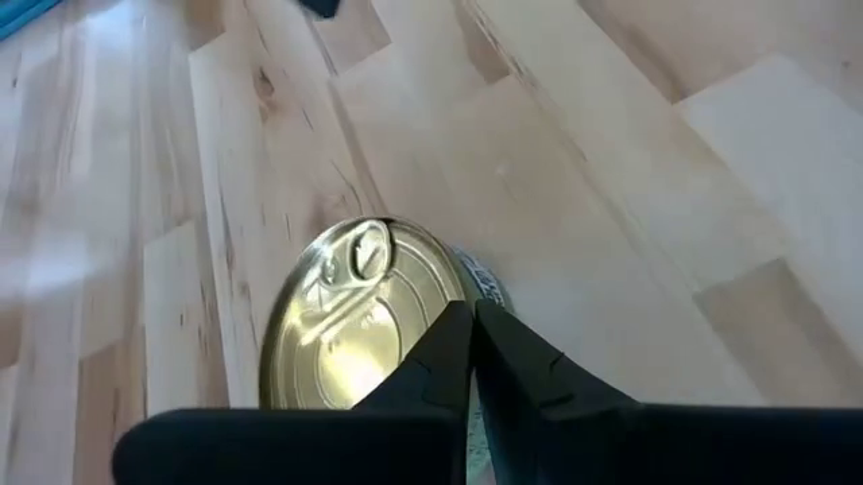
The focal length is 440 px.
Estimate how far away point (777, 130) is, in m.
0.157
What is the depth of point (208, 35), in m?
0.311
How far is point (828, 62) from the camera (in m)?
0.160
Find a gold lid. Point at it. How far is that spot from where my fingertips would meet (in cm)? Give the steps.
Where the fingertips would meet: pixel (474, 323), depth ≈ 11.0 cm
Gold lid: pixel (372, 283), depth ≈ 13.3 cm
Ahead = object depth - fingertip depth = 13.3 - 11.0 = 2.3 cm
Right of the fingertips ≈ -2.9 cm
Down from the fingertips ≈ -0.8 cm
Straight-line distance = √(ahead² + right² + down²) = √(2.3² + (-2.9)² + (-0.8)²) = 3.8 cm
